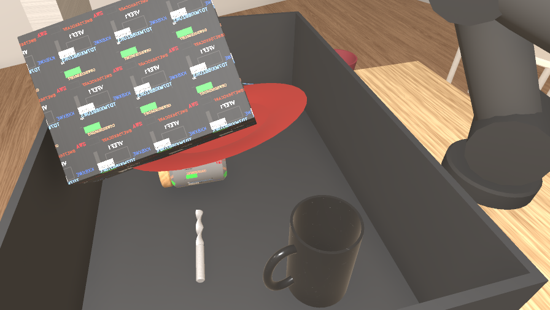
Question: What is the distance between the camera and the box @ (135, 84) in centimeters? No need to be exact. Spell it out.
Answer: thirty-six centimetres

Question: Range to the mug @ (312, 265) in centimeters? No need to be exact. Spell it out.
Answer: thirty-five centimetres

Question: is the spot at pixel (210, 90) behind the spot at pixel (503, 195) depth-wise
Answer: nope

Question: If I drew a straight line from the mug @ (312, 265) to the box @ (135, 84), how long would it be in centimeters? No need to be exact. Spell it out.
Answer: twenty-six centimetres

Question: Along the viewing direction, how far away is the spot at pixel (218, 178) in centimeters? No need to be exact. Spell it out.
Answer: fifty-three centimetres

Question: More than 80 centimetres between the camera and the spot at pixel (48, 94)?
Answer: nope

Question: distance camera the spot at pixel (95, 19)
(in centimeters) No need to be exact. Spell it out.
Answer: thirty-six centimetres

